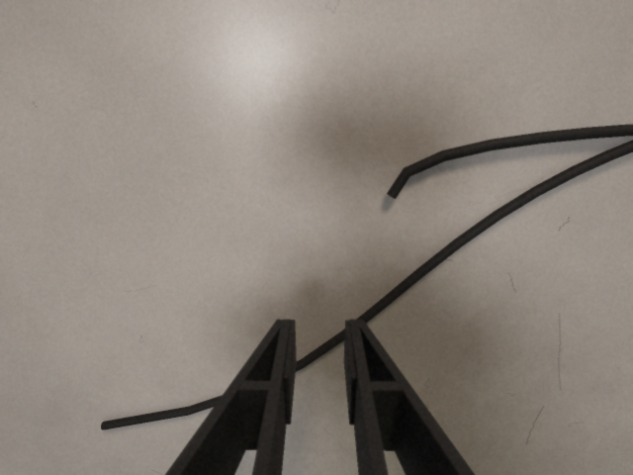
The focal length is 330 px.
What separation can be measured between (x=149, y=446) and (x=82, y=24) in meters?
0.183

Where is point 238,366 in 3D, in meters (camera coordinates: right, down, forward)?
(-0.035, 0.058, 0.150)

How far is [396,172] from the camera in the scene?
0.118 metres

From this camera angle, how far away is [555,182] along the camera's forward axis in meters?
0.116

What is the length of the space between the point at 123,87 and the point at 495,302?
6.21 inches

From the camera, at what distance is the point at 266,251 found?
0.423ft

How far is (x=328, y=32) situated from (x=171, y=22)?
1.87 inches

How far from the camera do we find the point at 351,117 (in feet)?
0.364

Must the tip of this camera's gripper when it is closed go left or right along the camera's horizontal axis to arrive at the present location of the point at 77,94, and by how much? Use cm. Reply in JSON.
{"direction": "left", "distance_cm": 7.8}

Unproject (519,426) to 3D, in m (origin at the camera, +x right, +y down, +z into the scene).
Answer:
(0.099, 0.092, 0.164)

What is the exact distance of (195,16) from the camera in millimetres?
100

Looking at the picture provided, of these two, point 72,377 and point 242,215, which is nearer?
point 242,215

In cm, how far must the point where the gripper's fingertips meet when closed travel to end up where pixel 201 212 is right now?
6.3

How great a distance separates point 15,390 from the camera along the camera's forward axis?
0.154 metres

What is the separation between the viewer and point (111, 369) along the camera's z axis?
15.0 centimetres

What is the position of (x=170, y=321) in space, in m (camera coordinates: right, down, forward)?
(-0.061, 0.035, 0.140)

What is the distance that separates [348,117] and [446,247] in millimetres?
60

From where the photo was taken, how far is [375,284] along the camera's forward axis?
0.441 feet

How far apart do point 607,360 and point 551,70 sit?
128 mm

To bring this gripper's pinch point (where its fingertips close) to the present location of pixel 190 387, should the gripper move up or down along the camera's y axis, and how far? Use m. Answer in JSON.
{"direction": "down", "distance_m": 0.038}

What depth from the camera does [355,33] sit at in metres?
0.102

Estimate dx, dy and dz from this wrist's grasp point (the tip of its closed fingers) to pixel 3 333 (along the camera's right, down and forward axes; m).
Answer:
(-0.134, 0.010, 0.042)

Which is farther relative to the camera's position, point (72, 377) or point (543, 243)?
point (72, 377)

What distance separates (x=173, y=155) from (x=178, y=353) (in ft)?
0.281
